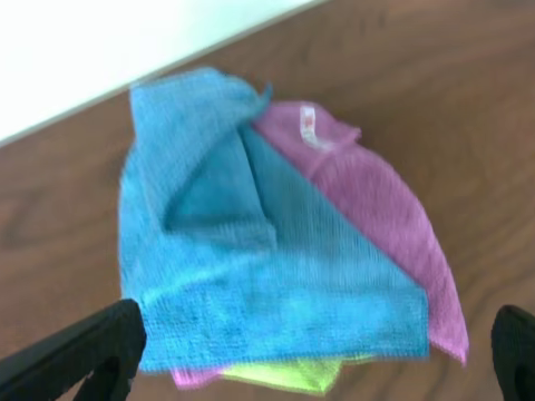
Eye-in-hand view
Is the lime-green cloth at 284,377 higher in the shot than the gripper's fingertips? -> No
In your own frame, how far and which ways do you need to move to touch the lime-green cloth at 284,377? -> Left: 0.8 inches, then down: 5.0 inches, then forward: 3.5 inches
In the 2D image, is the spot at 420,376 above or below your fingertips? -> Below
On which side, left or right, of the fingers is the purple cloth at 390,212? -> Right
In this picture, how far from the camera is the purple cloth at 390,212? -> 9.0 inches
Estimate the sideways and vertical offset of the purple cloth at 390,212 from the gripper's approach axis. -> Right: 1.9 inches, then down: 1.2 inches
